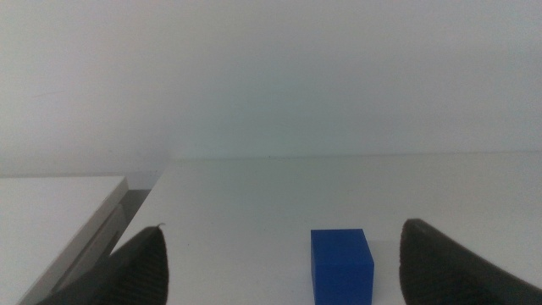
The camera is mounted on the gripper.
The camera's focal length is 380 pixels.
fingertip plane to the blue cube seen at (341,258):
169 millimeters
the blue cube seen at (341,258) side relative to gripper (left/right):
Right
